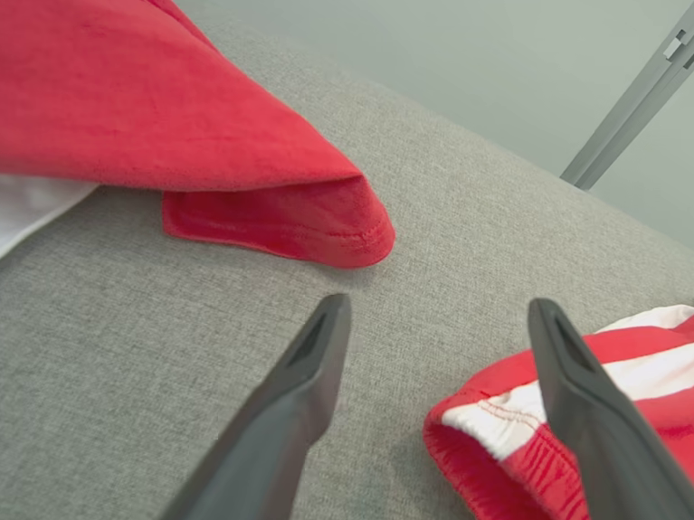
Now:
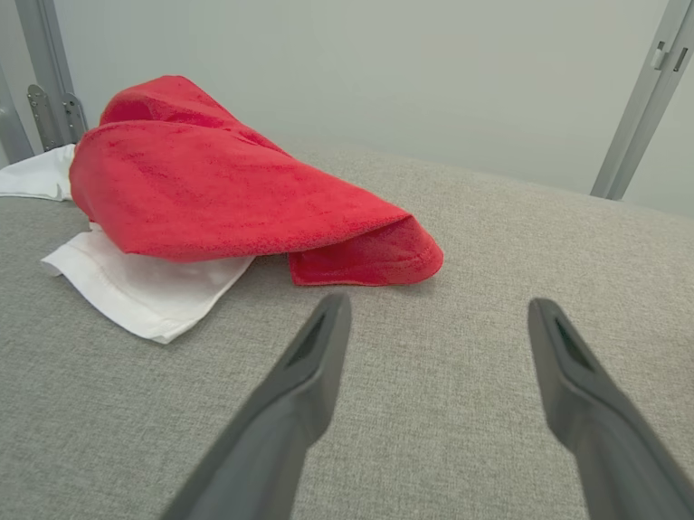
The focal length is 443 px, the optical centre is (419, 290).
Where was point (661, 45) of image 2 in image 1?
[681, 35]
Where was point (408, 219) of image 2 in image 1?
[356, 179]
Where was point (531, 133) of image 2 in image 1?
[519, 93]
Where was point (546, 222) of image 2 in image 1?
[525, 211]
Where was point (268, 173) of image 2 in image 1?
[144, 49]
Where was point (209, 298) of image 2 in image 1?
[14, 232]
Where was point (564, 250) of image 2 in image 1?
[539, 253]
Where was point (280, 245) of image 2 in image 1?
[137, 176]
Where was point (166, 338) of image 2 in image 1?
out of view
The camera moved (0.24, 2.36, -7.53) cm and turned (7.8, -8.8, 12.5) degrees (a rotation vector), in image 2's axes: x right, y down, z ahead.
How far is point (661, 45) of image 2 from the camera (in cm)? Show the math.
Match in image 1: (681, 35)
Lens distortion: too large to triangulate
Estimated depth: about 62.6 cm
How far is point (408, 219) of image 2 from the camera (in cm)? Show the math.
Match in image 1: (356, 179)
Lens distortion: small
Corrected for the turn = (356, 179) rotated by (-7.8, 8.8, -12.5) degrees = (409, 250)
Shift in y = 250 - 219 = 31 px
Pixels from centre = 250 - 290 = -40 px
Depth = (focal length * move down - pixels from centre * move ahead) / shift = (443 * 2.36 - (-40) * (-7.53)) / 31 = (1045.48 - 301.2) / 31 = 744.28 / 31 = 24.0 cm
